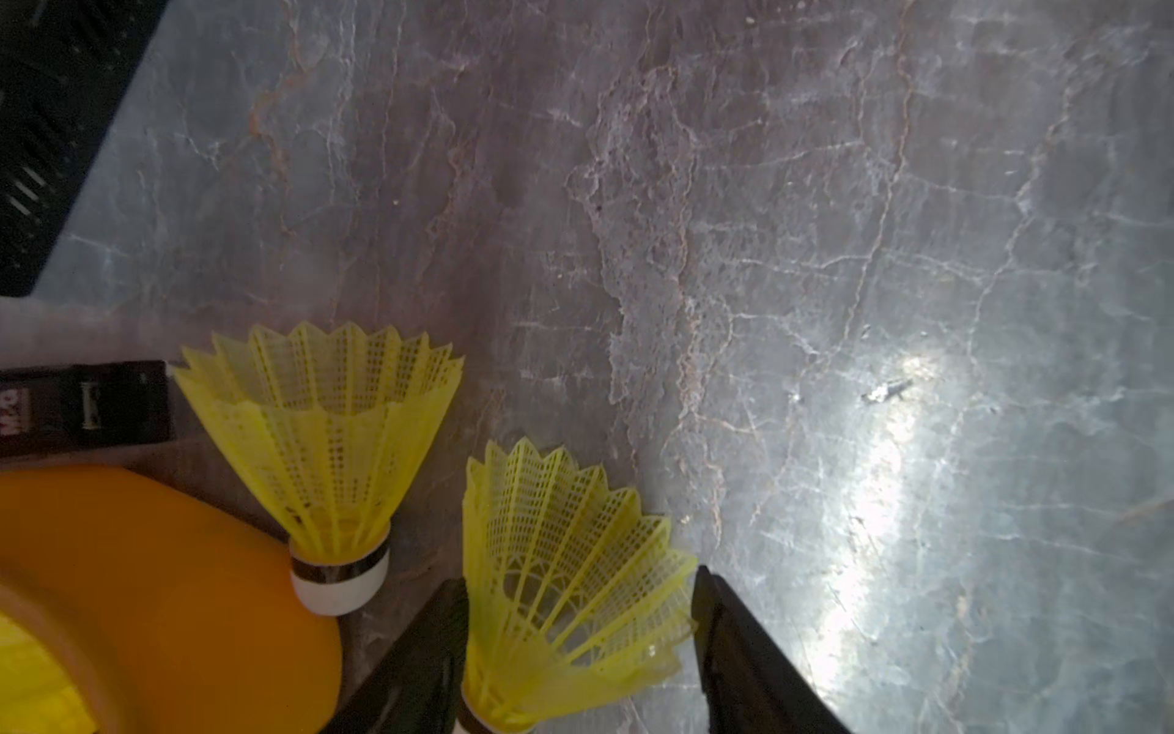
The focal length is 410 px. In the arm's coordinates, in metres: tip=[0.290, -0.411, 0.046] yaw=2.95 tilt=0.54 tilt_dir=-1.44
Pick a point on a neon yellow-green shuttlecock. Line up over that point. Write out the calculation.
Neon yellow-green shuttlecock: pixel (576, 577)
Where the gripper would land: (599, 550)
Error right in the image ≈ -0.006 m
Error up in the image ≈ -0.006 m
Image right, in the arm's axes = (cos(yaw), sin(yaw)) = (cos(2.95), sin(2.95)) = (-0.982, 0.190)
Image up, in the arm's axes = (-sin(yaw), cos(yaw)) = (-0.190, -0.982)
Move = error right × image right + error up × image up = -0.006 × (-0.982, 0.190) + (-0.006) × (-0.190, -0.982) = (0.007, 0.005) m
Target = tip + move = (0.290, -0.411) + (0.007, 0.005) = (0.297, -0.406) m
Length of the move = √(0.007² + 0.005²) = 0.009 m
Lined up before moving (within 0.02 m)? 0.009 < 0.02, so yes
